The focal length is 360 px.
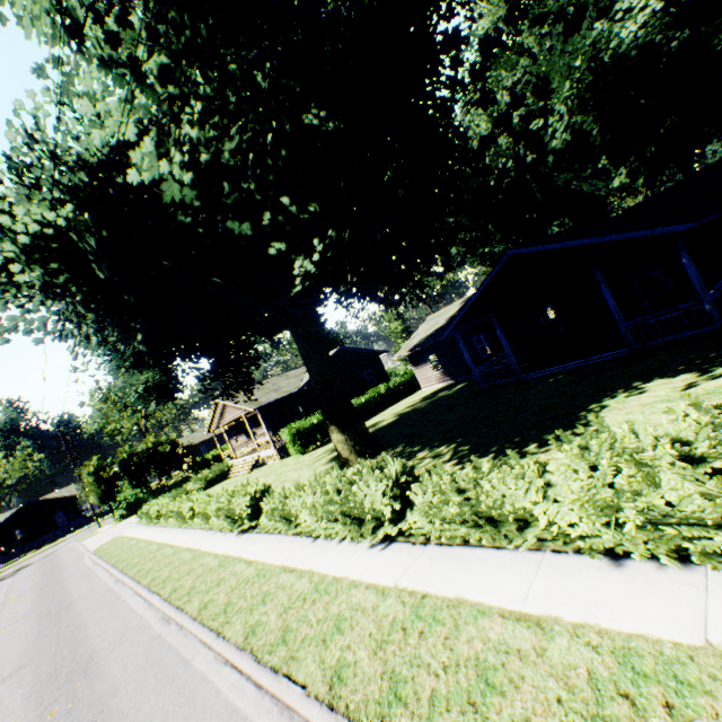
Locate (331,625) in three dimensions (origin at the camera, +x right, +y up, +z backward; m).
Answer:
(-0.48, -4.24, -5.79)

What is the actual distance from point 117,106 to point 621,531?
11.7 metres

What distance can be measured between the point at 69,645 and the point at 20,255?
1065 centimetres

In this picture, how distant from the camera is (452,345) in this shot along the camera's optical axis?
27.0m

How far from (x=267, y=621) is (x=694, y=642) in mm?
6299

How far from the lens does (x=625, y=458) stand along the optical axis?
4.65 meters

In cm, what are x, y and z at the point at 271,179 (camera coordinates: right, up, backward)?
(-263, 532, -1060)

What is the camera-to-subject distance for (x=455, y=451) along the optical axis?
38.6ft

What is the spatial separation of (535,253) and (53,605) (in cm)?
2543

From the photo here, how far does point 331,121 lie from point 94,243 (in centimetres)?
710

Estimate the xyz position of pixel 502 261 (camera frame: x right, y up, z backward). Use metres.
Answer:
(6.33, 4.46, -16.14)

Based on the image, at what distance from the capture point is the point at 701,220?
11.7 m

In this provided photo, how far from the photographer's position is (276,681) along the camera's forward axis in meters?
5.11

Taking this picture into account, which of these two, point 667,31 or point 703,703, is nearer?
point 703,703

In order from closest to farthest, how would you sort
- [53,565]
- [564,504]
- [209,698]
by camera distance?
1. [564,504]
2. [209,698]
3. [53,565]

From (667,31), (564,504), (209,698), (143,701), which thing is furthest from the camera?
(667,31)

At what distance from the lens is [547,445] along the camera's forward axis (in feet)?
29.9

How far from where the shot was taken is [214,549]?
12539 mm

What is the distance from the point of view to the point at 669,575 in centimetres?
404

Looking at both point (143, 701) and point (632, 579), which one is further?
point (143, 701)

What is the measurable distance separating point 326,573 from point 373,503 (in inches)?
66.6

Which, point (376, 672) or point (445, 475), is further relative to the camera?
point (445, 475)

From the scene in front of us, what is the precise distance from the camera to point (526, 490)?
19.5 feet
